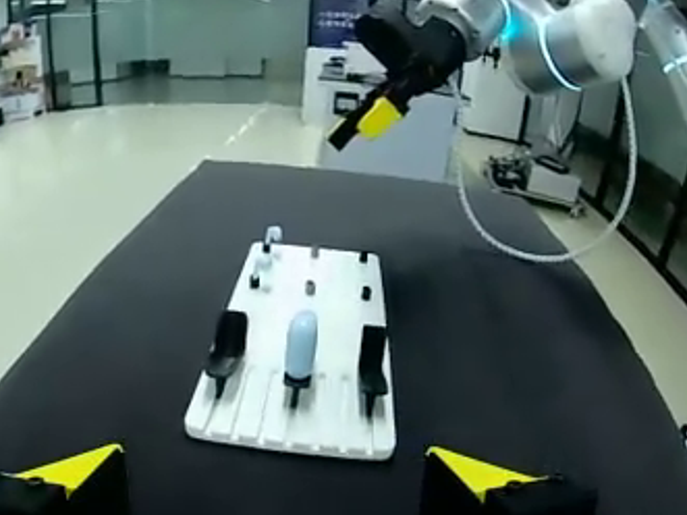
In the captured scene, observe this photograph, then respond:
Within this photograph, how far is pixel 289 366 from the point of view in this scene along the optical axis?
0.316 m

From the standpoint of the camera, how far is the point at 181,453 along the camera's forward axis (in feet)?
0.894

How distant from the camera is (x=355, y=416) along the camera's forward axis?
32.0cm

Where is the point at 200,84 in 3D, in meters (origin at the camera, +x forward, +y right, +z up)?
(4.844, -1.679, 2.150)

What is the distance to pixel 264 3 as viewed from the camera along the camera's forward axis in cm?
458.9

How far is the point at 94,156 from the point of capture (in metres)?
3.129

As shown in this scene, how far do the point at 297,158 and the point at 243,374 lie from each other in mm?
2868

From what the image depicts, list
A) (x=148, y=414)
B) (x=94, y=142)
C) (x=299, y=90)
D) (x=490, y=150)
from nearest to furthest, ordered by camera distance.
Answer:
1. (x=148, y=414)
2. (x=94, y=142)
3. (x=490, y=150)
4. (x=299, y=90)

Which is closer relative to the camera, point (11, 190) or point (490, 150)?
point (11, 190)

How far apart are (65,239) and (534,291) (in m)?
2.250

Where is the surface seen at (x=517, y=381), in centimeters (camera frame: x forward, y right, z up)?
(38.3, 16.9, -11.3)

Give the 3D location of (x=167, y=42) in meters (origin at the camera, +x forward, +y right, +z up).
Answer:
(4.712, -2.113, 2.762)

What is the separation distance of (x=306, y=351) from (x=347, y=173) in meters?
0.606

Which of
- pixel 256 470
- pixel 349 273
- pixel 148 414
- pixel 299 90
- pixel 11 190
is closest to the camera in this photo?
pixel 256 470

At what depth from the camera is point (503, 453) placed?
30.5cm

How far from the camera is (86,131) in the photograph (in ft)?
12.276

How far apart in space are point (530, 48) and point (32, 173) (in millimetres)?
3605

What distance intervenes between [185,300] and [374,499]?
28.2 centimetres

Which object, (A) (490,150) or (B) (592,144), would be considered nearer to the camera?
(B) (592,144)

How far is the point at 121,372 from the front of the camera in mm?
332

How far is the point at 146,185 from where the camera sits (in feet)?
8.625

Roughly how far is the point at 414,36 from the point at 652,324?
2.106m

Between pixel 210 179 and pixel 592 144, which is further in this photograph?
pixel 592 144
